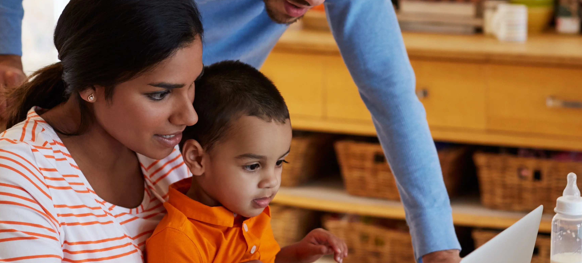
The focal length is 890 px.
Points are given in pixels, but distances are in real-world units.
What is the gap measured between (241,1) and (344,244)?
20.1 inches

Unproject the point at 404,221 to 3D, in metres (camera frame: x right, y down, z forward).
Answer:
(0.35, 0.28, 2.75)

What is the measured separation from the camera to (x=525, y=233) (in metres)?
0.92

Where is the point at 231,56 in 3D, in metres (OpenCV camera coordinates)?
(-0.11, -0.14, 1.67)

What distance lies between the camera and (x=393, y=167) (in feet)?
4.95

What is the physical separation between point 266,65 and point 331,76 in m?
0.22

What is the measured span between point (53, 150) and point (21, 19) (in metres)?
0.64

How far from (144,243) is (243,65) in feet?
0.92

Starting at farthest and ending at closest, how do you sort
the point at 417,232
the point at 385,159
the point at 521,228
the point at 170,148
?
the point at 385,159
the point at 417,232
the point at 170,148
the point at 521,228

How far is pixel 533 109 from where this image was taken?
2443 millimetres

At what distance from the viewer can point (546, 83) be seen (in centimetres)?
241

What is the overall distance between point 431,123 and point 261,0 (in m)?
1.10

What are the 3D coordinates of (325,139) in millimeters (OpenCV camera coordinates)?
(115, 27, 2945)

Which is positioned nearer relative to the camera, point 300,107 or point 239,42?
point 239,42

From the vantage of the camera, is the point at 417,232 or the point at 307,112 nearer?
the point at 417,232

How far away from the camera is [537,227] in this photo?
972 mm

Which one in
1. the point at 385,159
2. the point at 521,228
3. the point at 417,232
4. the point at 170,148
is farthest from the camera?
the point at 385,159

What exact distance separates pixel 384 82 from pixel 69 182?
61cm

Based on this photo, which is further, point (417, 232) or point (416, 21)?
point (416, 21)

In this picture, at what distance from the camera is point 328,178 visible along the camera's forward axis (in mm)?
2963

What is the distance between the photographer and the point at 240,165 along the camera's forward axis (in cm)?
119

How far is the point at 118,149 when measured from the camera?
3.81 feet

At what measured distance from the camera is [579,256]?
3.77ft
